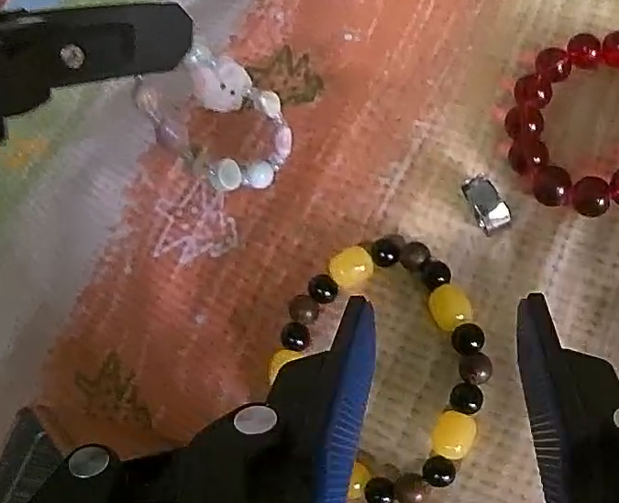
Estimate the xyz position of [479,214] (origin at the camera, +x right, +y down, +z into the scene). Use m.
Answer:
(0.054, -0.012, 0.174)

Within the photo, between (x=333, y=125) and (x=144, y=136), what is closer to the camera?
(x=333, y=125)

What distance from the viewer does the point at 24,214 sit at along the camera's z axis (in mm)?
271

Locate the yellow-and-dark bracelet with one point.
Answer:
(384, 375)

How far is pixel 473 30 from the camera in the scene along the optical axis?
0.203 m

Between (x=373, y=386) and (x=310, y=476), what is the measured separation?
0.101 metres

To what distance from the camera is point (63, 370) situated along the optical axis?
22.7cm

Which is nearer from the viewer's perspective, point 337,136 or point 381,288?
point 381,288

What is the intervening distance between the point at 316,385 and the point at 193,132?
171mm

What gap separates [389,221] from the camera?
192 mm

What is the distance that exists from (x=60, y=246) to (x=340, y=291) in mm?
144

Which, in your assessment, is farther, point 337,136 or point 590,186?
point 337,136

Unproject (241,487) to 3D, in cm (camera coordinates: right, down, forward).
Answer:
(-1.1, 3.2, 7.3)

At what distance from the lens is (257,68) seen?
24.2 cm

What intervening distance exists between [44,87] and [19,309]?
0.173 m

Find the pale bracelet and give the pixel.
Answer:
[219, 123]

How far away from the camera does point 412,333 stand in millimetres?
176

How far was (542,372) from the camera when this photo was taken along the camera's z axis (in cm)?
9.3

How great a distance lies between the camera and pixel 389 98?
0.209m
